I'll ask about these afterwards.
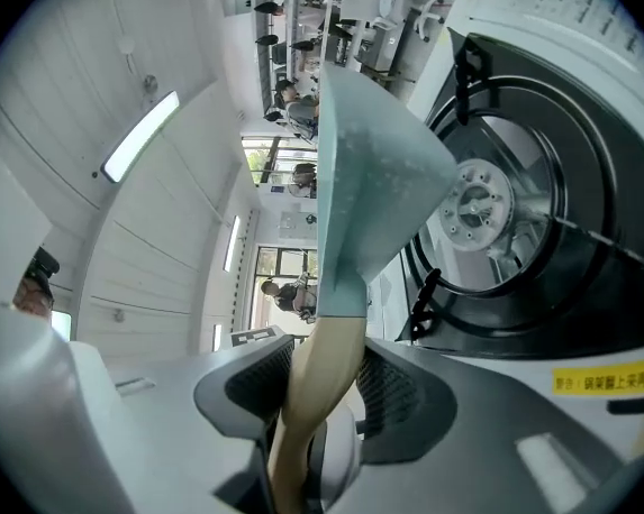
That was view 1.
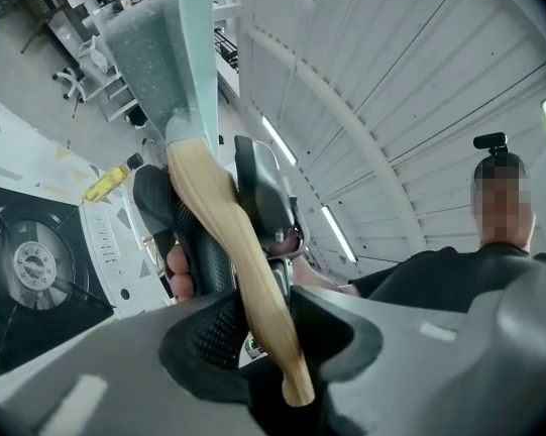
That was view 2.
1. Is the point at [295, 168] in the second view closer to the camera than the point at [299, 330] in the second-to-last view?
Yes.
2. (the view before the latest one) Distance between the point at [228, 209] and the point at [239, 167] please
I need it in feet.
3.4 ft.
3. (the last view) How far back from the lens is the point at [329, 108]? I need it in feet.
5.3 ft.
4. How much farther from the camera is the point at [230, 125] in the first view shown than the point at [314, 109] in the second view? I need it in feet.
2.2 ft.
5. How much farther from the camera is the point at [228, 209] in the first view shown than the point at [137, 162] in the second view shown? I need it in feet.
11.1 ft.
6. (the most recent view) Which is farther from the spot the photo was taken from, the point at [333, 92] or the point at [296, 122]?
The point at [296, 122].
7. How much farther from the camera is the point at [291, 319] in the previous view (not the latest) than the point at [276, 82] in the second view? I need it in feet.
8.3 ft.
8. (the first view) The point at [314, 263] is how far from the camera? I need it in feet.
18.2 ft.
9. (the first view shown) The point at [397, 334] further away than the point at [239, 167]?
No.
